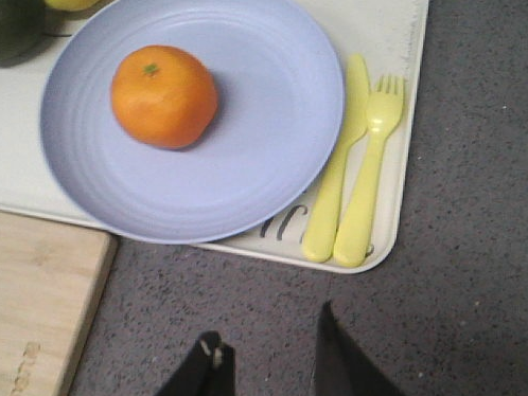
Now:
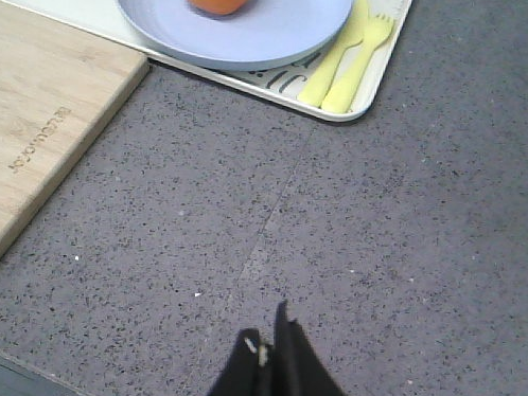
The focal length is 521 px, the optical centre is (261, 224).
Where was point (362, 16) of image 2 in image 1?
[360, 90]
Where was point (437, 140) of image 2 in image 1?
[489, 264]
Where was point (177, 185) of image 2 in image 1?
out of view
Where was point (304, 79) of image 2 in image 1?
[305, 212]
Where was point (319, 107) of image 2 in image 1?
[331, 258]
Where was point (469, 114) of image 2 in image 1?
[525, 211]
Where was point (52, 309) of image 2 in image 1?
out of view
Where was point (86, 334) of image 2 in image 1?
out of view
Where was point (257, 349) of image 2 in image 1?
on the gripper
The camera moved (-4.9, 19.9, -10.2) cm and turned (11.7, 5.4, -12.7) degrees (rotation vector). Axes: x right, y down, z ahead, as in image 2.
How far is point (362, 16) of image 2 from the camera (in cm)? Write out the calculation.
Same point in image 1: (360, 90)
Lens distortion: small
Without the rotation = (360, 90) rotated by (-11.7, -5.4, 12.7) degrees = (322, 218)
Parallax in y = 218 - 16 = 202 px
Pixels from centre = 218 - 224 = -6 px
Depth = (focal length · move down - pixels from centre · move ahead) / parallax = (521 · 19.9 - (-6) · (-10.2)) / 202 = (10367.9 - 61.2) / 202 = 10306.7 / 202 = 51.0 cm
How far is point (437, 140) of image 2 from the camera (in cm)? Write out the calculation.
Same point in image 1: (489, 264)
Lens distortion: small
Without the rotation = (489, 264) rotated by (-11.7, -5.4, 12.7) degrees = (416, 415)
Parallax in y = 415 - 140 = 275 px
Pixels from centre = 415 - 224 = 191 px
Depth = (focal length · move down - pixels from centre · move ahead) / parallax = (521 · 19.9 - 191 · (-10.2)) / 275 = (10367.9 - (-1948.2)) / 275 = 12316.1 / 275 = 44.8 cm
